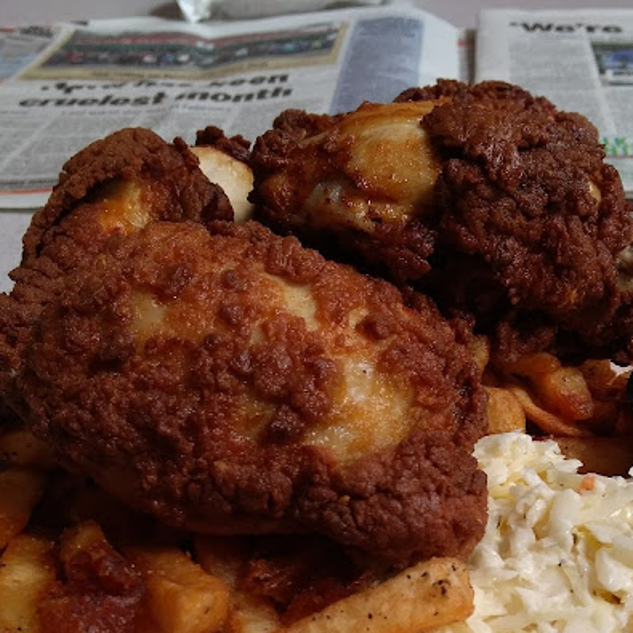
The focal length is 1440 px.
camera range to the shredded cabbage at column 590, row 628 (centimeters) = 31
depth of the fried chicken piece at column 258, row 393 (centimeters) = 30
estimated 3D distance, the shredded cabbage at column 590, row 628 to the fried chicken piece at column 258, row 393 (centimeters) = 9
